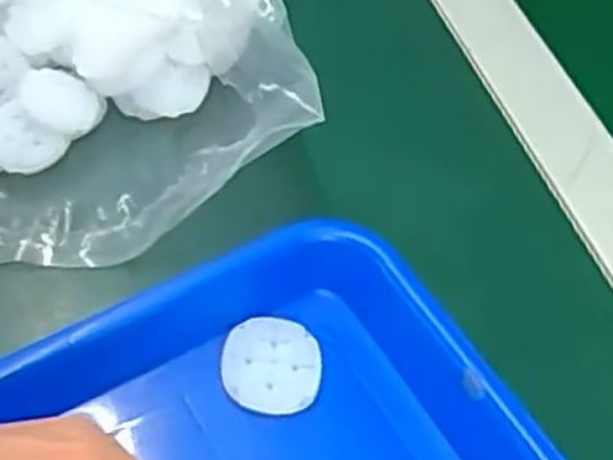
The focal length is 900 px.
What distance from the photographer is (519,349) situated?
0.363m

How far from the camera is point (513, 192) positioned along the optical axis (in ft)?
1.315

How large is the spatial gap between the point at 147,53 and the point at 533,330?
0.194m

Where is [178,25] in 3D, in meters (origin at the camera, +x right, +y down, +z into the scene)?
(-0.056, -0.090, 0.389)

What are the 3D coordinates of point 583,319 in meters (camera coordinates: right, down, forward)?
(0.104, 0.034, 0.370)

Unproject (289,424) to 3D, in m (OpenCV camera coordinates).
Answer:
(-0.007, 0.069, 0.325)

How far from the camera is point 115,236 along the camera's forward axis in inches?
14.18

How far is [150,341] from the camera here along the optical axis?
1.054 ft

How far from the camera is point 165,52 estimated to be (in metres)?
0.393

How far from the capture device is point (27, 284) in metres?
0.357

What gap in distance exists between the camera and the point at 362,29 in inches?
17.64

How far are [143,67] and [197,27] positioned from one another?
0.097 feet

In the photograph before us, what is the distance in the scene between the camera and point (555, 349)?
36.4 cm

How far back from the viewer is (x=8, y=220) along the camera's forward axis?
1.179ft
